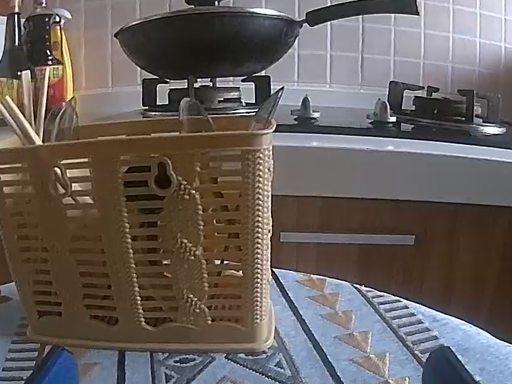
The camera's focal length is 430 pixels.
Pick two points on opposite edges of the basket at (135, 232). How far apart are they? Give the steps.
Actual span ≈ 16.0 cm
Opposite edges: (129, 120), (129, 349)
Span in the image = 349 − 120 = 229 px
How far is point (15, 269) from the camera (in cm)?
26.1
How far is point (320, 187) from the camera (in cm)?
40.8
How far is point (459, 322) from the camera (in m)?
0.302
